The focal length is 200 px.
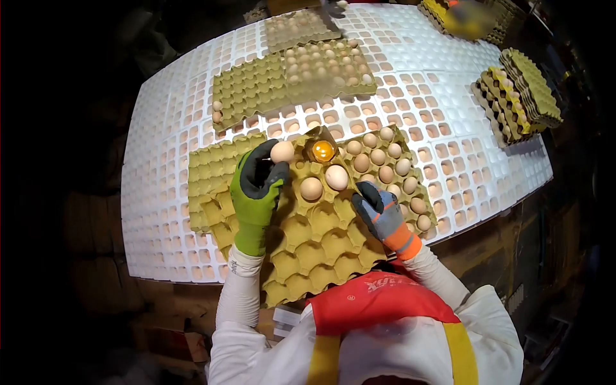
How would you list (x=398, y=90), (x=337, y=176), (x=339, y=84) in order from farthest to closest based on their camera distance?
(x=398, y=90), (x=339, y=84), (x=337, y=176)

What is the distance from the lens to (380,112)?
0.571 m

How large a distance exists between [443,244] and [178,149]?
198.0 centimetres

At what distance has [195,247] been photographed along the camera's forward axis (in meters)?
0.574

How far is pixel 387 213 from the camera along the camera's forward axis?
0.287m

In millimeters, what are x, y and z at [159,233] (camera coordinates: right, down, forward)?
(-604, 190, 607)

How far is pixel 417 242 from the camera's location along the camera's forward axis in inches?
10.99

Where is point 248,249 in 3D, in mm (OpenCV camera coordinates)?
(-89, 91, 267)

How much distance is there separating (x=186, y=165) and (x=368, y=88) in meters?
0.711

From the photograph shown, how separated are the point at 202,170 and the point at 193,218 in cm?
15.8

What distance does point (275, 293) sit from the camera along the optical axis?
1.167 ft

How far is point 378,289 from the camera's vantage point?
0.860ft

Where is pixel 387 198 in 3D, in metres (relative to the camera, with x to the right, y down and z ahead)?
(0.123, 0.018, 0.292)

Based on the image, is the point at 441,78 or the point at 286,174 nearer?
the point at 286,174

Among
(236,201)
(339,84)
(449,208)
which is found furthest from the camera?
(339,84)

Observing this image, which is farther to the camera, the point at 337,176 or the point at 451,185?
the point at 451,185

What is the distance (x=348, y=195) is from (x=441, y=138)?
17.59 inches

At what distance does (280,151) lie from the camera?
10.70 inches

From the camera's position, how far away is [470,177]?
19.64 inches

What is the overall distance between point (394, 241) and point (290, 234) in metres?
0.180

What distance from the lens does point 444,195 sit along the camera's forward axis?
0.504 m

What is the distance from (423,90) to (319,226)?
26.21 inches
